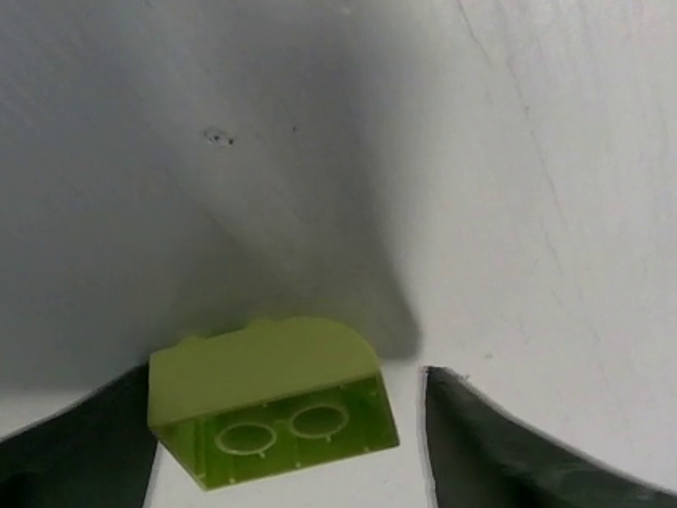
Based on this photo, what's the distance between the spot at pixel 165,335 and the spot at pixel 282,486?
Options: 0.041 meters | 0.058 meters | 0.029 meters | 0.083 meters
0.083 meters
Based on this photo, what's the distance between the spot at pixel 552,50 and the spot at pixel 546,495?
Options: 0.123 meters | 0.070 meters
0.070 meters
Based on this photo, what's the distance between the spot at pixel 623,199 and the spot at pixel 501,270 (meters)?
0.028 meters
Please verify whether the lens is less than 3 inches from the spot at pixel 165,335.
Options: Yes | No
No
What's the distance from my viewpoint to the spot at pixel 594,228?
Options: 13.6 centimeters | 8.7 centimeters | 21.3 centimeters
13.6 centimeters
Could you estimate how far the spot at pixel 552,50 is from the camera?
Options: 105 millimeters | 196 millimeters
105 millimeters
